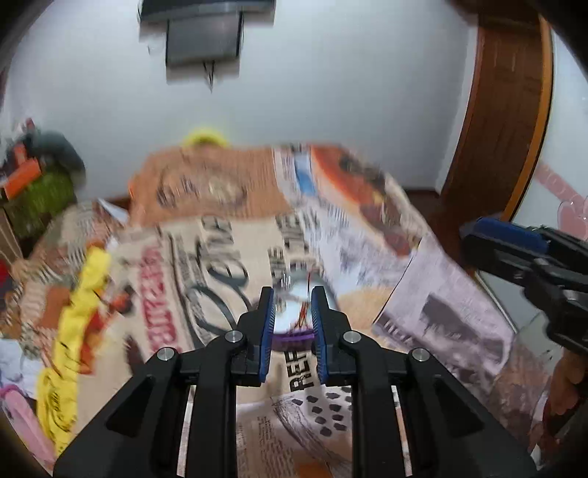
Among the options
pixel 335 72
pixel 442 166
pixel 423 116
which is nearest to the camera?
pixel 335 72

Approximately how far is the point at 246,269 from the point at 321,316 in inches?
8.72

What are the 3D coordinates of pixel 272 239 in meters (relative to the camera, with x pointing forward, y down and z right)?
(0.361, 0.004, -0.036)

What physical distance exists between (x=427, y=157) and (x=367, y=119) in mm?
794

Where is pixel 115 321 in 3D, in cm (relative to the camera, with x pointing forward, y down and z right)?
(21.1, 11.0, -23.4)

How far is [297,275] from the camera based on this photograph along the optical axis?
10.87 inches

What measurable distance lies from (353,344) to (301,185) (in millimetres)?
595

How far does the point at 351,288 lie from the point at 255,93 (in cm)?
123.2

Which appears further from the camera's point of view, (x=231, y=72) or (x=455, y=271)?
(x=231, y=72)

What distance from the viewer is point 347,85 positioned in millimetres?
1170

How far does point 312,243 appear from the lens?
374 mm

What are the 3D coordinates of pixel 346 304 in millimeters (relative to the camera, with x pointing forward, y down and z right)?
(259, 81, 62)

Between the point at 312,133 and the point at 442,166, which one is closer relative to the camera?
the point at 312,133

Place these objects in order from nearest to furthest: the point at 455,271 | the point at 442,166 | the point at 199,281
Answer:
the point at 199,281 → the point at 455,271 → the point at 442,166

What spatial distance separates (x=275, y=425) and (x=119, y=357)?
19.9cm

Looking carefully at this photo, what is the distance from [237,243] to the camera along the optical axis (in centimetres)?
35.9

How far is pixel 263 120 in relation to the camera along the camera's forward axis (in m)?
1.21

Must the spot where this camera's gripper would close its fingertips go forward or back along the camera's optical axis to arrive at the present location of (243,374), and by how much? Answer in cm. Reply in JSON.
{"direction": "back", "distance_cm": 6.5}

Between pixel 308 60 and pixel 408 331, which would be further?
pixel 308 60

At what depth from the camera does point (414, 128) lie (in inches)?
58.19

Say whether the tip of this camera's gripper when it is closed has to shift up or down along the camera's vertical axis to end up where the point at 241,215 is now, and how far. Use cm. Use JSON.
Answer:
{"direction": "up", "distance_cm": 8.0}

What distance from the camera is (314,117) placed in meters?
1.28

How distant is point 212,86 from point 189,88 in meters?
0.14

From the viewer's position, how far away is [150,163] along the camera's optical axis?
522mm

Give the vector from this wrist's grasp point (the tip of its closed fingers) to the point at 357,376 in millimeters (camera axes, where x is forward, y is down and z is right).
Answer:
(-70, 10, 20)

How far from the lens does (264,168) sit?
66.6cm

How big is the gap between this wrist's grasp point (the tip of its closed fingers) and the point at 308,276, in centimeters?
14.2
